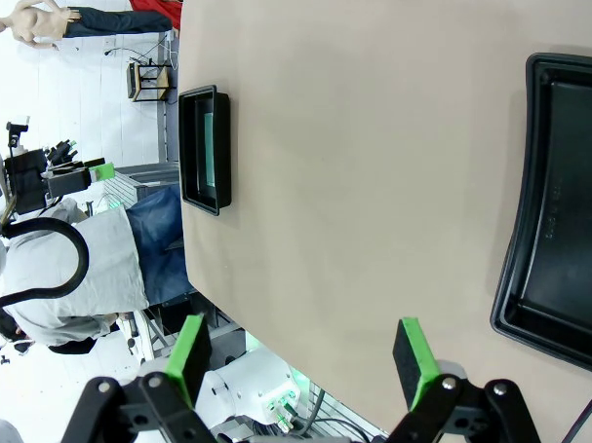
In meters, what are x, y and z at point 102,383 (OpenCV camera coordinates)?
(-0.059, 0.049, 0.087)

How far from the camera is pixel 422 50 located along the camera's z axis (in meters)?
0.252

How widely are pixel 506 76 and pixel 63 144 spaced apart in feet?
6.175

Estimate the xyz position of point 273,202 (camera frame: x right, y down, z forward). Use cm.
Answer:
(-2.8, -2.5, 44.1)

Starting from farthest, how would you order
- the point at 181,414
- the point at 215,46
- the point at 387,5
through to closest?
the point at 215,46
the point at 387,5
the point at 181,414

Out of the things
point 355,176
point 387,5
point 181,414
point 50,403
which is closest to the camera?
point 181,414

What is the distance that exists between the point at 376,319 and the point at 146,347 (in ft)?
5.664

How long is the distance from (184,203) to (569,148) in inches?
24.88

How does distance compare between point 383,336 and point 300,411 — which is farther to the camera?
point 300,411

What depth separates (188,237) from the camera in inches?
26.64

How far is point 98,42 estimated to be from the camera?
2.488 metres

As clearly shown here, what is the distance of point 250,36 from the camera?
422 millimetres

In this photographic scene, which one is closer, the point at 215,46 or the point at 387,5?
the point at 387,5

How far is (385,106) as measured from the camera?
0.292m

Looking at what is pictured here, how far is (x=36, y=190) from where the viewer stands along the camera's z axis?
41.0cm

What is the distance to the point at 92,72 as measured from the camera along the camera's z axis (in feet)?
8.283

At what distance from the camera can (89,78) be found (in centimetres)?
252.0

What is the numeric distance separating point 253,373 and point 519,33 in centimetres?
72.0

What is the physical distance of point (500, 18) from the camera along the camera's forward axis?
194 millimetres

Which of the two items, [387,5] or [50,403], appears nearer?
[387,5]

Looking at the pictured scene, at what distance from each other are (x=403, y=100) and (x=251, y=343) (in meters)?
0.692

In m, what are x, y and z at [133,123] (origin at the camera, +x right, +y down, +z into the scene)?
(-1.504, -0.914, 2.893)

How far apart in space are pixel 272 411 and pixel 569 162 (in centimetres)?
71.7
